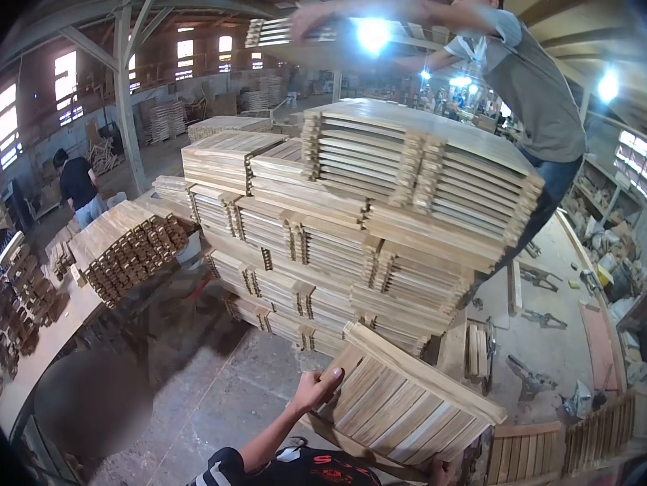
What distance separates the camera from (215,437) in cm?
108.1

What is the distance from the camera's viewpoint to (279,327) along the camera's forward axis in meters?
1.499

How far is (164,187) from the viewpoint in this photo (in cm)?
133.5

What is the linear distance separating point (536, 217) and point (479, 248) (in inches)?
12.10

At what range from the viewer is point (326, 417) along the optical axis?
1.552ft

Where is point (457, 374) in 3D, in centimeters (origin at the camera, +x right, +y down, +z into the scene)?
(51.3, 51.1, 76.4)

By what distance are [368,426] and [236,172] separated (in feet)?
3.043

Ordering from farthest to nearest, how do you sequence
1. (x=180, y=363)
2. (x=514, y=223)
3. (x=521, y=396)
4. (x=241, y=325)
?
(x=241, y=325) > (x=180, y=363) > (x=521, y=396) > (x=514, y=223)

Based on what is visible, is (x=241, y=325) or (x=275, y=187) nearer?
(x=275, y=187)

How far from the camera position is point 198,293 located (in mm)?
1903

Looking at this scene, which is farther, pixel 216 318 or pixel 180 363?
pixel 216 318

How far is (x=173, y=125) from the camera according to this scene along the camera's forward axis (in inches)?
248.79

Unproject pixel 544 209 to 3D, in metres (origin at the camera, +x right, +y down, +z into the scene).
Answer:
(0.778, -0.123, 0.617)

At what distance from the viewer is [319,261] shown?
949mm

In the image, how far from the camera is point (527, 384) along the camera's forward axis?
682mm

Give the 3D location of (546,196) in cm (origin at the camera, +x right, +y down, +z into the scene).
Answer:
(77.2, -16.7, 59.5)

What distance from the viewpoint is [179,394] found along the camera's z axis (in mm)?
1248

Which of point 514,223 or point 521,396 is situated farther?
point 521,396

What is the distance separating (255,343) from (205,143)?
53.38 inches

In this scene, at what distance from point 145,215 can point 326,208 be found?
876mm

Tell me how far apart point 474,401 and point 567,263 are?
1.958 m

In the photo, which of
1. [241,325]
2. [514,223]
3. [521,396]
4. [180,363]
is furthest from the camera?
[241,325]

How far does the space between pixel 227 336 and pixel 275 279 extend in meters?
0.967
